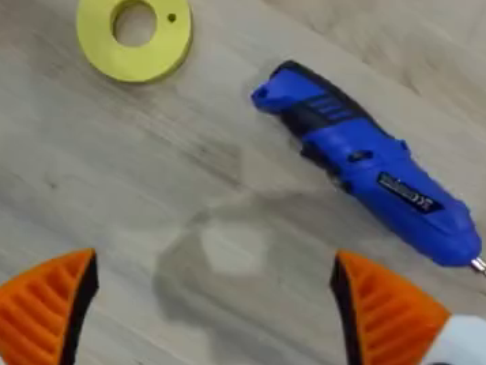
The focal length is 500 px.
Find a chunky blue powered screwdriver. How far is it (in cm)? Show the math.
Position in the image: (364, 158)
Endpoints: (270, 79), (480, 254)
Size in pixels = √((480 − 270)² + (254 − 79)²) = 273 px
Actual size ≈ 19.5 cm
Distance = focal length × actual size ÷ size in pixels = 500 × 19.5 ÷ 273 = 35.7 cm
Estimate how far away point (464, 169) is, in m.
0.395
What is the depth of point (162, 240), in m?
0.411
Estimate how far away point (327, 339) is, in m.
0.412
